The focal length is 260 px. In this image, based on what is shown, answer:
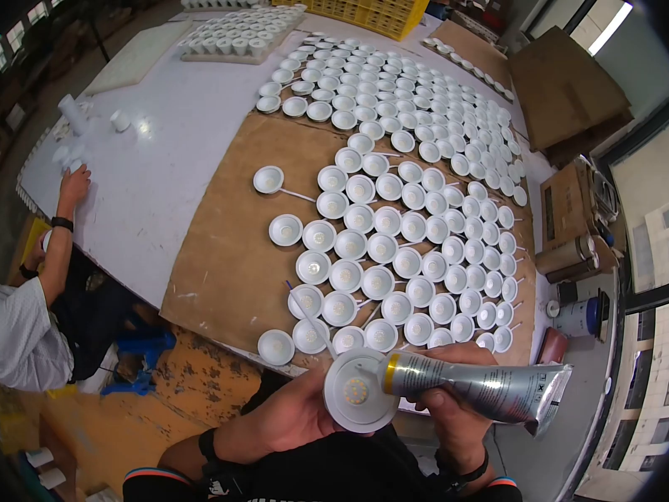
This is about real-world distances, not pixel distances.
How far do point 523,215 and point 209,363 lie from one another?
1.553 m

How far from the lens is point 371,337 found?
0.515 m

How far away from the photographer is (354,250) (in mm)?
562

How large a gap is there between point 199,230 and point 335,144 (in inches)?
16.65

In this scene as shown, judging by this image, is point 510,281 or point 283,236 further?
point 510,281

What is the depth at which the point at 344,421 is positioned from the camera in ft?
0.541

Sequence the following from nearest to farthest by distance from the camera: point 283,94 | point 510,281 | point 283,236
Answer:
1. point 283,236
2. point 510,281
3. point 283,94

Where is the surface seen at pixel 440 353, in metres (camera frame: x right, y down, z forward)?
(0.074, 0.071, 0.158)

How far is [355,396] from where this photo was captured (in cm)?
19.7

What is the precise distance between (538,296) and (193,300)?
102.6cm

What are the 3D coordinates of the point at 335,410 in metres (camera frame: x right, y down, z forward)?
(0.001, 0.120, 0.168)

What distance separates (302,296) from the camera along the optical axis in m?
0.519

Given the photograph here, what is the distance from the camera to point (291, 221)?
54.8cm

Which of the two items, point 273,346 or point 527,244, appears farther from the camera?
point 527,244

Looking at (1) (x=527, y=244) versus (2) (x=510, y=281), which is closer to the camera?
(2) (x=510, y=281)

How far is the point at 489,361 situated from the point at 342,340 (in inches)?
15.26

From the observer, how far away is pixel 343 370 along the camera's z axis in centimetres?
19.2

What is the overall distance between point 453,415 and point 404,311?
16.43 inches

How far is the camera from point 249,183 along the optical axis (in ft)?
1.937

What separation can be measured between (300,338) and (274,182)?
351 mm

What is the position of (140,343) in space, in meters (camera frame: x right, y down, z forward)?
(-0.877, 0.424, 0.862)

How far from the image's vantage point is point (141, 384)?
2.781ft

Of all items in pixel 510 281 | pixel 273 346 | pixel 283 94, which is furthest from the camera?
pixel 283 94
